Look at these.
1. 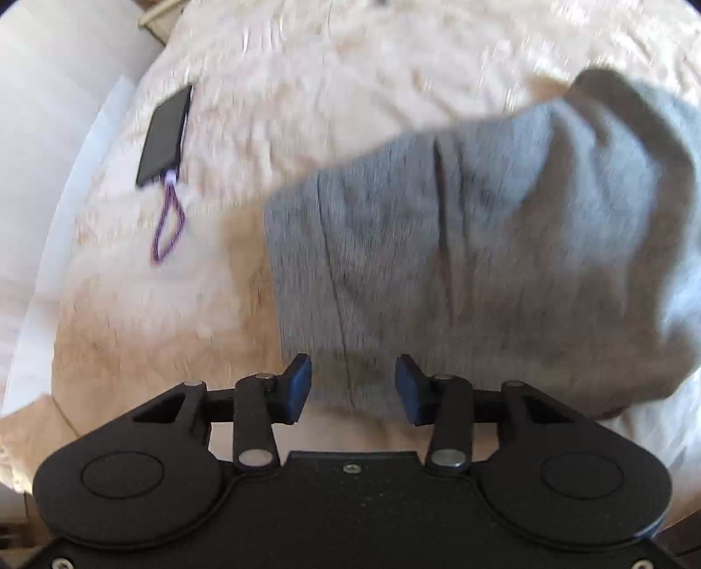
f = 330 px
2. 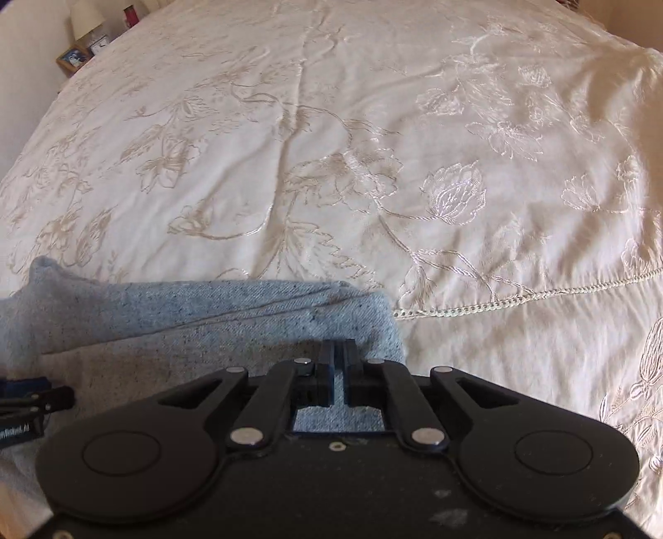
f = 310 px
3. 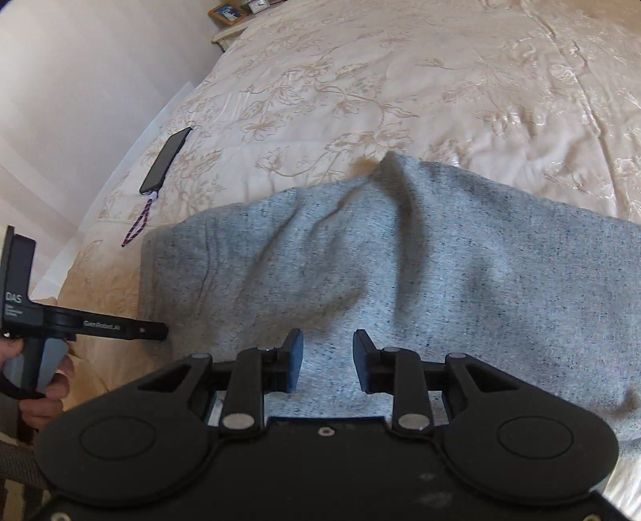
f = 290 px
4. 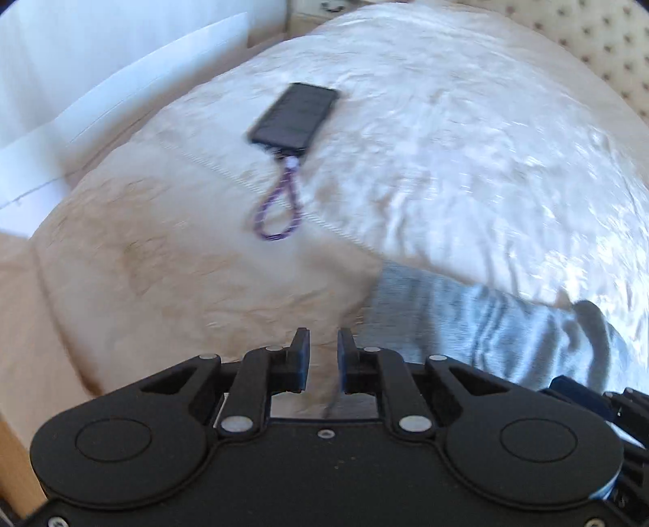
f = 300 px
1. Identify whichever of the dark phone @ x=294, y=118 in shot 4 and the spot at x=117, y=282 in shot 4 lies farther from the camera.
The dark phone @ x=294, y=118 in shot 4.
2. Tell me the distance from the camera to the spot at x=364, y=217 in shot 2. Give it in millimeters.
170mm.
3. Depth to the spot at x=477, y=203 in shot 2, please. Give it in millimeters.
168mm.
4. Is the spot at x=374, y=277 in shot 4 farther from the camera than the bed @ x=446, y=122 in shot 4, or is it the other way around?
The bed @ x=446, y=122 in shot 4.
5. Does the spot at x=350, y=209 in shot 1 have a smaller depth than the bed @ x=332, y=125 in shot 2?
Yes.
